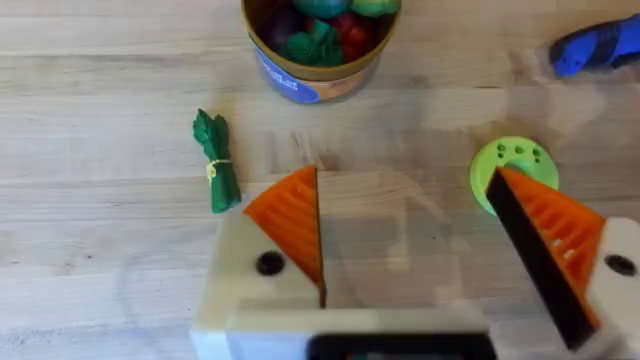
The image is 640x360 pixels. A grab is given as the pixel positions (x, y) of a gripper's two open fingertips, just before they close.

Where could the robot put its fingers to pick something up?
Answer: [[198, 167], [241, 158]]

